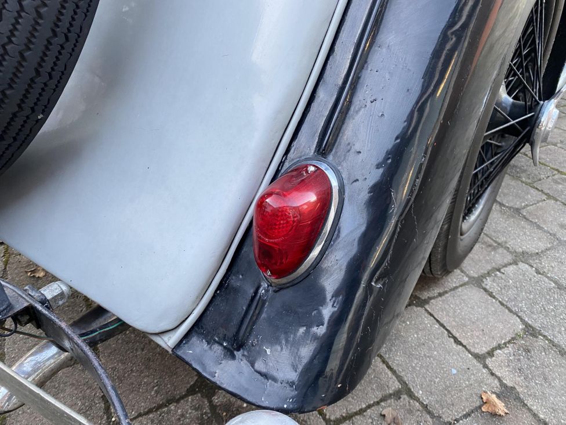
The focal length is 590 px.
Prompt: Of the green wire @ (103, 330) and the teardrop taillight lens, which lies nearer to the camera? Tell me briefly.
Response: Going with the teardrop taillight lens.

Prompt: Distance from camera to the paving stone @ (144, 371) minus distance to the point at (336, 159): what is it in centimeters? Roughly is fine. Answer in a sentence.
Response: The paving stone @ (144, 371) sits 29 cm further back.

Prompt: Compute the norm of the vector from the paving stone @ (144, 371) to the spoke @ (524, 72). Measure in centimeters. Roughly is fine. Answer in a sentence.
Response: I get 77 cm.

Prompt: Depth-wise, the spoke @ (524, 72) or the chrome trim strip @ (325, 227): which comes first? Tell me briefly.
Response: The chrome trim strip, by the look of it.

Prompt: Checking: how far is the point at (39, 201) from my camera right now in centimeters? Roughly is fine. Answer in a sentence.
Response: The depth is 59 cm.

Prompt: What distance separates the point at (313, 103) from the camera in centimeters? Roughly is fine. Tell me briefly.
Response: 53 cm.

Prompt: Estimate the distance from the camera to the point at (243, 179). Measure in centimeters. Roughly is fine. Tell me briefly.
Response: Looks like 52 cm.

